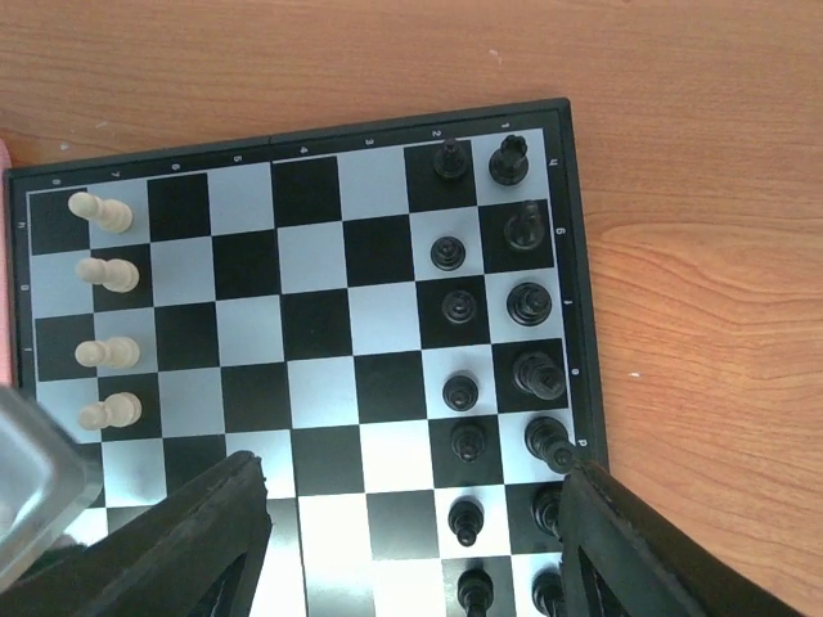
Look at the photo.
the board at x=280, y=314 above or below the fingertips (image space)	above
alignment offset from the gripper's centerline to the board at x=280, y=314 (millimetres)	65 left, 34 down
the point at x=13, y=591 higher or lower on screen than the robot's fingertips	lower
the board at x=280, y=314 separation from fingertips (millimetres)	158
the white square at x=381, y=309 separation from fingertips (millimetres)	142
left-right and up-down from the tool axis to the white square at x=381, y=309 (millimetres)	18 left, 30 down
